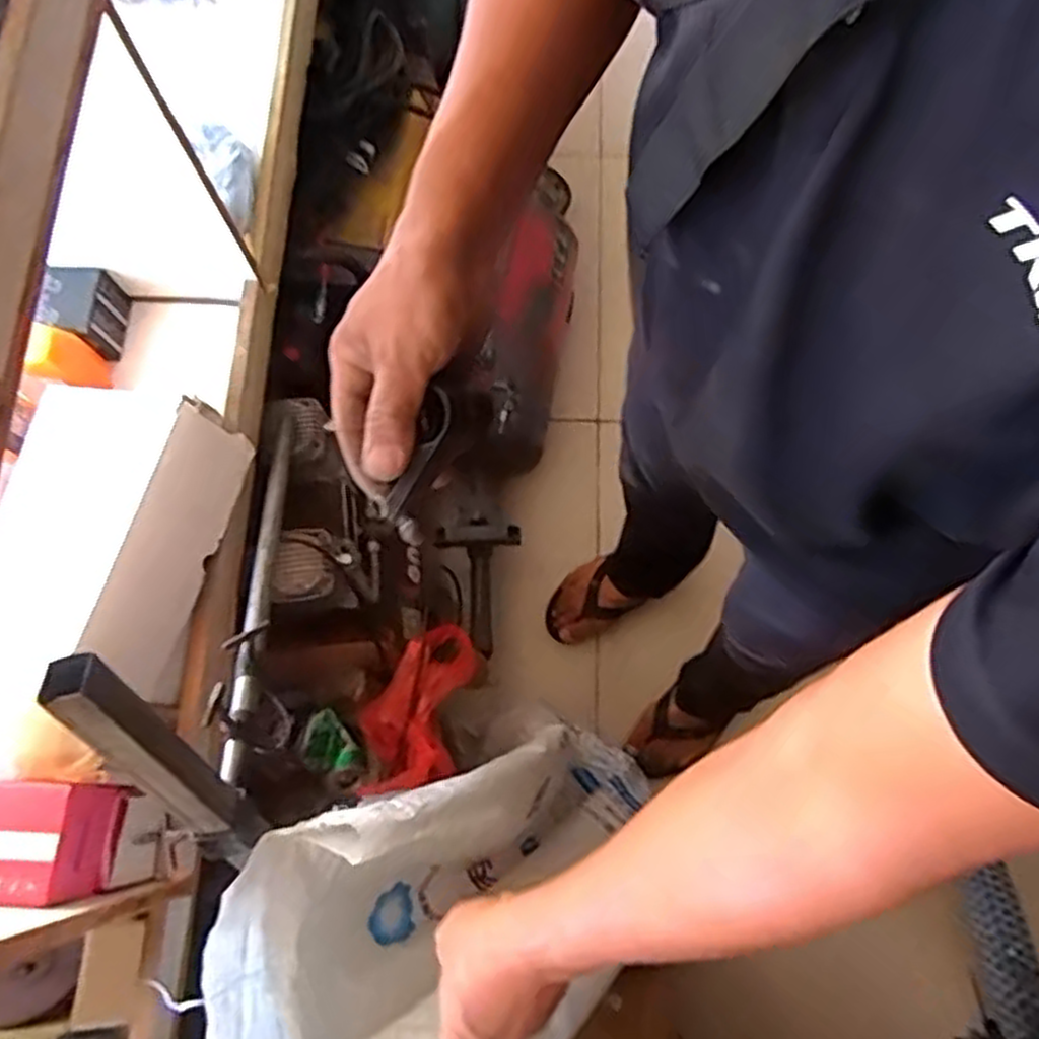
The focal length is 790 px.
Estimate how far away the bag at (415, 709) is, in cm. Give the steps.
Endpoints: (436, 626), (396, 793)
Physical span: about 21.2 cm
Span in pixels = sqrt((436 - 396)^2 + (793 - 626)^2) = 172 px
Depth = focal length * physical span / span in pixels = 790 * 21.2 / 172 = 97.4 cm
